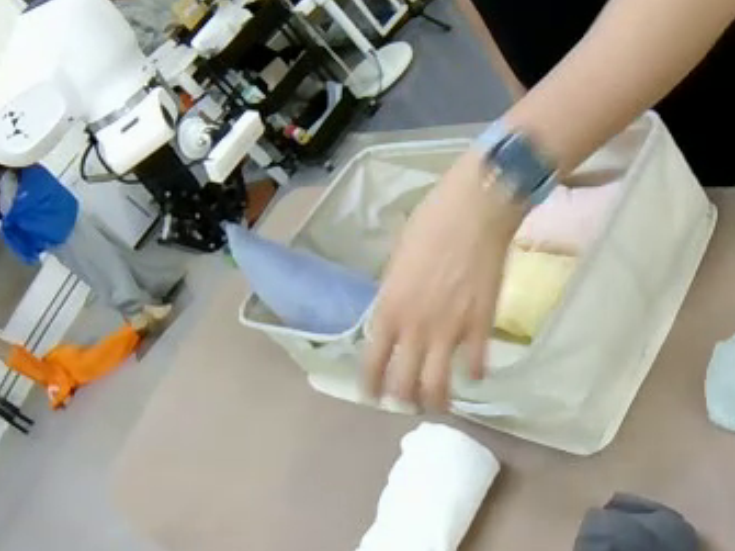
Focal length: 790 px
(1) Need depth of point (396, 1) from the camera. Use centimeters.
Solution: About 388.2cm.
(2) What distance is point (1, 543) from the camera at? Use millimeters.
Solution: It's roughly 3465mm from the lens.
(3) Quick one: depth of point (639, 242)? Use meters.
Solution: Around 0.637m.
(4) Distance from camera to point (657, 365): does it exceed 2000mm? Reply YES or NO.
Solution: NO
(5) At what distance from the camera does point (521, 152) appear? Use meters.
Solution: 0.531m or so.
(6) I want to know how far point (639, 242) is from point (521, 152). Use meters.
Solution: Just about 0.171m.
